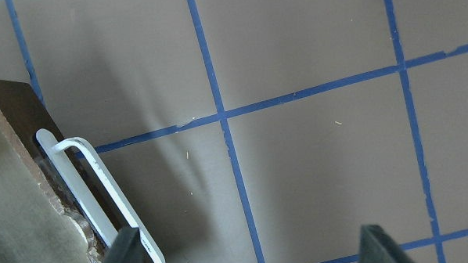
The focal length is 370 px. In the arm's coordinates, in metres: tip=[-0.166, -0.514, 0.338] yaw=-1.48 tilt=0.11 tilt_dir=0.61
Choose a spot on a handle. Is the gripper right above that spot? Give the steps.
Handle: at (55, 149)
Going straight down, the gripper lands at: (252, 146)
Error right in the picture ≈ -0.200 m
Error up in the picture ≈ 0.012 m
Picture right, in the arm's axes = (cos(yaw), sin(yaw)) = (cos(-1.48), sin(-1.48)) = (0.091, -0.996)
Picture up, in the arm's axes = (-sin(yaw), cos(yaw)) = (0.996, 0.091)
Move = error right × picture right + error up × picture up = -0.200 × (0.091, -0.996) + 0.012 × (0.996, 0.091) = (-0.006, 0.200) m
New position = tip + move = (-0.166, -0.514) + (-0.006, 0.200) = (-0.172, -0.314) m
Distance to move = √((-0.006)² + 0.200²) = 0.200 m
Lined up (within 0.02 m)? 0.200 ≥ 0.02, so no
